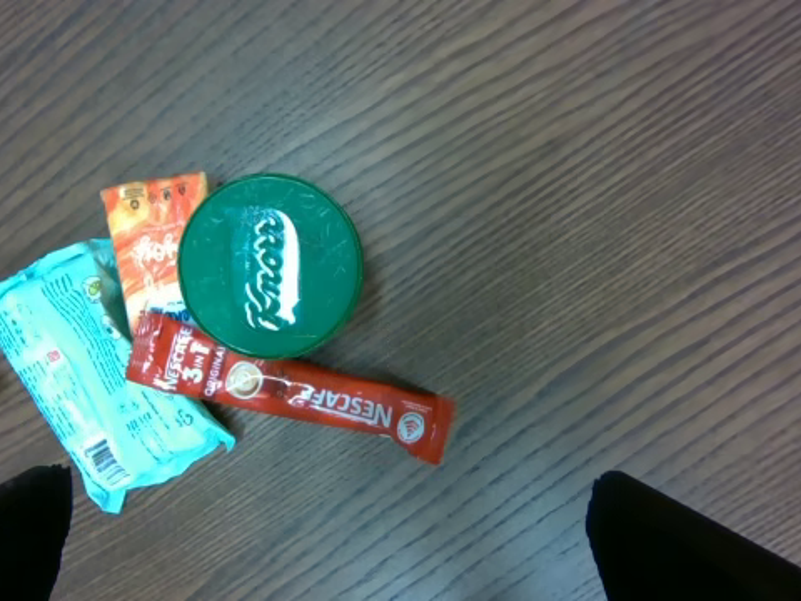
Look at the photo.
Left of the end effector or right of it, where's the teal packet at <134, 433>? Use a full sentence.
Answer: In the photo, the teal packet at <134, 433> is found to the left of the gripper.
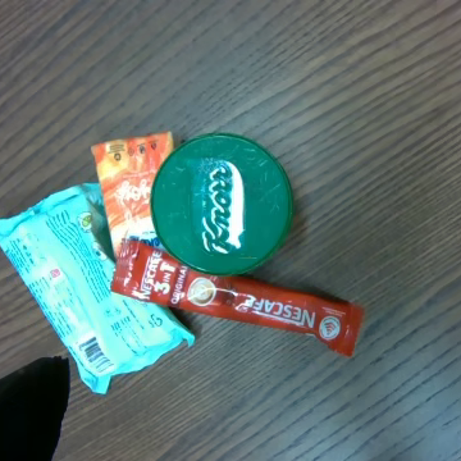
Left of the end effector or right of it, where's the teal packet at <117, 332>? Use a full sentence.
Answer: In the photo, the teal packet at <117, 332> is found to the left of the gripper.
